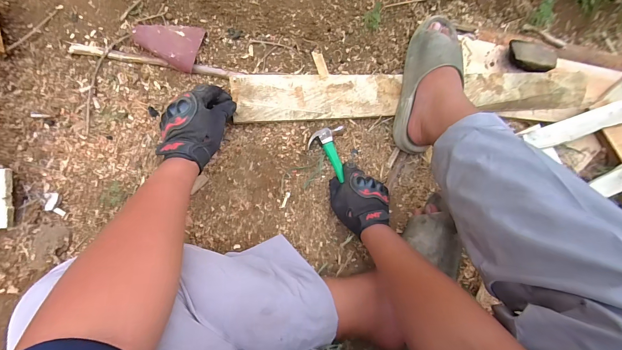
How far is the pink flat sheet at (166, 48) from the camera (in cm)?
49.9
